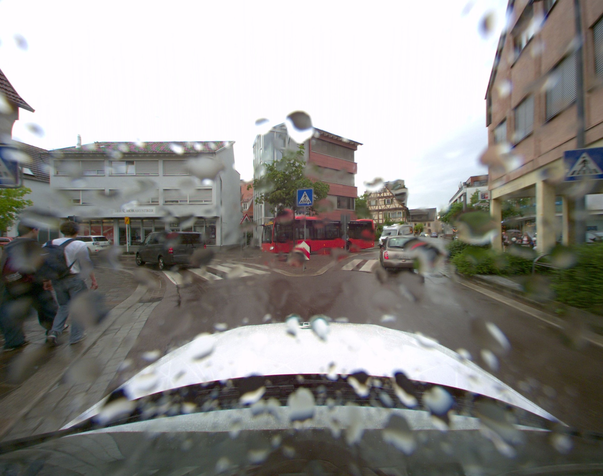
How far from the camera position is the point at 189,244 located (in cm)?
1069

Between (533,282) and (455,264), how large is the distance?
8.16 ft

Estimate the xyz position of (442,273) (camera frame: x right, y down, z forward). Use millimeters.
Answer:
(5343, 1416, 8799)

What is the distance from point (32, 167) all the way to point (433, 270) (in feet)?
38.2

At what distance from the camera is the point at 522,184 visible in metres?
8.68

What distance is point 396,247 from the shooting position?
8.85 m

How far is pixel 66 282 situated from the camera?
3.23 m

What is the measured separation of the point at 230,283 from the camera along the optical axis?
727cm

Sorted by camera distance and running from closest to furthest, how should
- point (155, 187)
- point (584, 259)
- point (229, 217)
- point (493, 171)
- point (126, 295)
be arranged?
point (584, 259) < point (126, 295) < point (493, 171) < point (155, 187) < point (229, 217)

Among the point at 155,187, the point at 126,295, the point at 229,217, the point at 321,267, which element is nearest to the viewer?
the point at 126,295

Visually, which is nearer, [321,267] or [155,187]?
[321,267]

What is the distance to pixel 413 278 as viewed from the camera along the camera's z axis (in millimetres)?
8204

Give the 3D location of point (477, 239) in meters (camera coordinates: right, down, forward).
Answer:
(9.01, 0.14, 11.80)

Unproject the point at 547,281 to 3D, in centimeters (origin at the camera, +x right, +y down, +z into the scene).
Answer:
(486, 89, 452)

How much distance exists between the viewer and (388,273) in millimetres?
8790

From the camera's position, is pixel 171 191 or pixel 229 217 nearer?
pixel 171 191

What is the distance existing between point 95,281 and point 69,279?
282mm

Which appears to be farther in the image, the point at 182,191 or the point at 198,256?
the point at 182,191

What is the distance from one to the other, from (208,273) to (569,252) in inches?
413

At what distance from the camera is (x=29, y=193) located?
11.9ft

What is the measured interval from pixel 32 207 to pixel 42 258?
1.31 m

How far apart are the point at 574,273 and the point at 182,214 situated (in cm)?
2375

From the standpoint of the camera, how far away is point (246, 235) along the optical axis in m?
32.5
